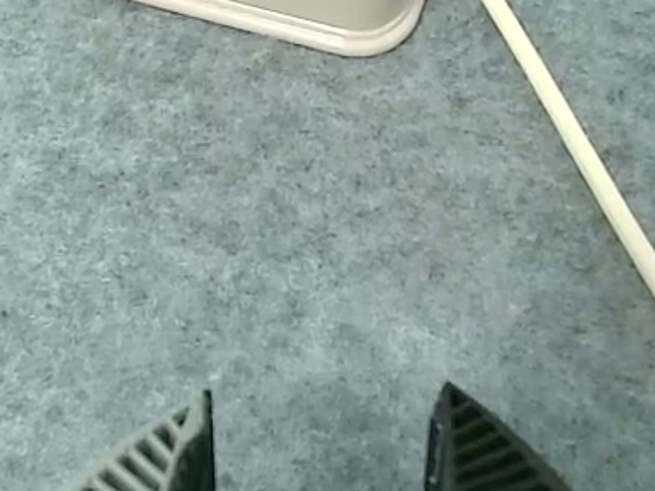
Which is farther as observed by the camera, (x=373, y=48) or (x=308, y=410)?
(x=373, y=48)

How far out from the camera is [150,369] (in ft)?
0.632

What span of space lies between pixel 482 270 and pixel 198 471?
115 mm

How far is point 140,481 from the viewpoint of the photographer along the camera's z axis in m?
0.102

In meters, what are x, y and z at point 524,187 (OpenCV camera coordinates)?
(0.055, -0.016, 0.217)

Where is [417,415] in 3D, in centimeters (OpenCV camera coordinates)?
(2.2, 4.2, 18.8)

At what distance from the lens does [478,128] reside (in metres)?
0.226

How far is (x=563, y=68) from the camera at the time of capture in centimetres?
23.5

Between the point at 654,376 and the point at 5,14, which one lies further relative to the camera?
the point at 5,14

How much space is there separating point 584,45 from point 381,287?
4.01 inches

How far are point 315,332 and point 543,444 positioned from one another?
6.2 cm

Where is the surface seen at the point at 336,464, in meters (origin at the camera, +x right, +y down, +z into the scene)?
(0.002, 0.053, 0.182)

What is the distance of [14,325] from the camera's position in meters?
0.198

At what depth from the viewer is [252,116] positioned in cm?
22.7

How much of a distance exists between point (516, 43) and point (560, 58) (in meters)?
0.014

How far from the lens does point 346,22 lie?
0.231m

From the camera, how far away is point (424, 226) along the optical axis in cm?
21.1

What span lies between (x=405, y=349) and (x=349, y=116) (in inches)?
2.87

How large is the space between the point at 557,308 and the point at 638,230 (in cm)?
3.2

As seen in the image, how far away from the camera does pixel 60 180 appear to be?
21.7 centimetres

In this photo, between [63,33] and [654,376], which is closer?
[654,376]
